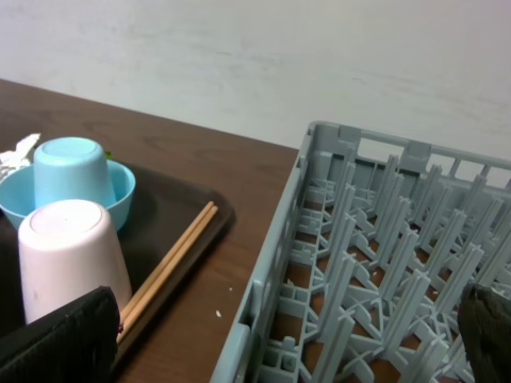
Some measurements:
The sideways correction needed to align the end effector with the light blue bowl at 15,201 is 0.243m left.
Counting only the direction the gripper points, the light blue bowl at 15,201 is ahead of the jaw tips by 0.206m.
Moving straight along its axis, the tool tip reaches the level of the white cup after 0.106m.
The gap between the jaw tips and the black tray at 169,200 is about 0.349m.
With respect to the gripper tips, the lateral displacement of the white cup is 0.133m left.
